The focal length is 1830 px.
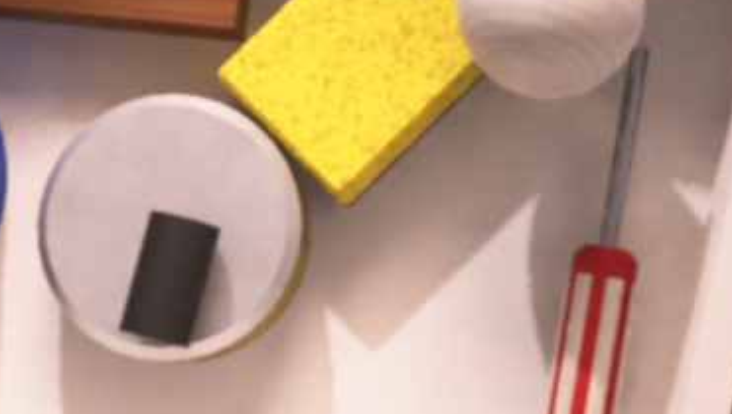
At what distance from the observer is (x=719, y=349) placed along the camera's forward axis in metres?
0.521

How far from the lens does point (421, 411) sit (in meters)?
0.597

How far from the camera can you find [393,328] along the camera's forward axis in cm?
60.1

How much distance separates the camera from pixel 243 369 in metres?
0.604

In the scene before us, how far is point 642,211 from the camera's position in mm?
598

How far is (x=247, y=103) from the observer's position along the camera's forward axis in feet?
1.913
